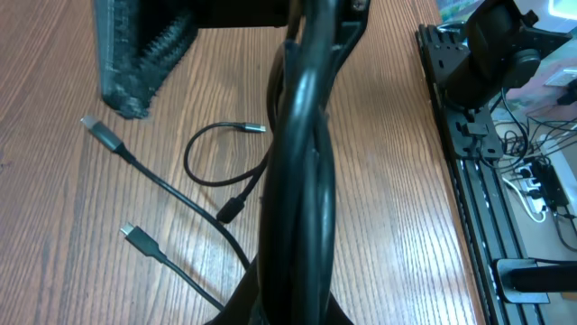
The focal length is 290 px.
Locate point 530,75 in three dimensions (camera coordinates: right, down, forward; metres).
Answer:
(0.264, -0.096, 0.318)

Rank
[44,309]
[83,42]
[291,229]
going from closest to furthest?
[291,229] < [44,309] < [83,42]

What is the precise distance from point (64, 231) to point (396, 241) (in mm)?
382

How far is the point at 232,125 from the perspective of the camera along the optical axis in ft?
1.298

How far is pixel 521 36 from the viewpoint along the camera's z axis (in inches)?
11.22

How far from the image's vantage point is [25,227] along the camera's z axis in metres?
0.321

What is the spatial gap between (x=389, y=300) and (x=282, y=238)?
0.320 metres

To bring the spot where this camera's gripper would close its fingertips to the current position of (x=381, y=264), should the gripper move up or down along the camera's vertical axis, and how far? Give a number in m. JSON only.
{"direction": "down", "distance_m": 0.085}

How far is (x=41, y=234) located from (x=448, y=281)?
0.465 meters

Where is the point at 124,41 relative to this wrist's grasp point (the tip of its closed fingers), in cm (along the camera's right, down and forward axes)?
(-5.6, -7.6, 0.6)

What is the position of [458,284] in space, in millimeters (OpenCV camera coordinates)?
(199, 143, 342)

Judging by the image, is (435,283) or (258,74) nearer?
(435,283)

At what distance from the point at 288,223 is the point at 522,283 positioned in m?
0.373

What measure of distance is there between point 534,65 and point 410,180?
0.588ft

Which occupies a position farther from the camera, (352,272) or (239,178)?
(239,178)

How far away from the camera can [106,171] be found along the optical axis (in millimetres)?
355

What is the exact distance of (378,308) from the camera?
323 millimetres

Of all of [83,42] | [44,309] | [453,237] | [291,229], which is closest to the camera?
[291,229]

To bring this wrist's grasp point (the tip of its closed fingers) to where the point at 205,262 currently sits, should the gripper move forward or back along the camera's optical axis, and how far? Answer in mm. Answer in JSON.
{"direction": "forward", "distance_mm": 229}

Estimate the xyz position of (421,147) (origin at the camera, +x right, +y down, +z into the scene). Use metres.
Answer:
(0.187, -0.022, 0.414)

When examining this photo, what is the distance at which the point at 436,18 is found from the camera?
0.532 m

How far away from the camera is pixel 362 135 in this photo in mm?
412

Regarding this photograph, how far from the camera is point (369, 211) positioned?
0.368m

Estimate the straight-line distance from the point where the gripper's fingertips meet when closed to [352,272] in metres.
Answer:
0.267

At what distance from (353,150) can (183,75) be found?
266mm

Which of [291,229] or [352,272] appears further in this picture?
[352,272]

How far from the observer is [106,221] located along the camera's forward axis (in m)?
0.331
